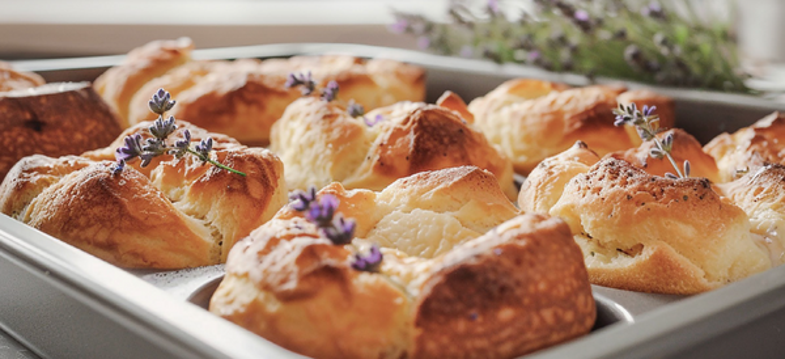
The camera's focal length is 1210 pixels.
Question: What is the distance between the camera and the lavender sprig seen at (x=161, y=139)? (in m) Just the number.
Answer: 0.362

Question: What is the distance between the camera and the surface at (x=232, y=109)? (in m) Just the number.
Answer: 0.501

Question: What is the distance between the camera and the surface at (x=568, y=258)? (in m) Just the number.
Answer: 0.298

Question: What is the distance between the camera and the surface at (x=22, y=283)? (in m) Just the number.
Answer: 0.324

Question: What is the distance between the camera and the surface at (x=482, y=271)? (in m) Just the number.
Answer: 0.285

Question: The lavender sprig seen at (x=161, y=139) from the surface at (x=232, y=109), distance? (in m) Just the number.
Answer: 0.141

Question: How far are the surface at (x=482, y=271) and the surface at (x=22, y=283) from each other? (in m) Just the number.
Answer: 0.126

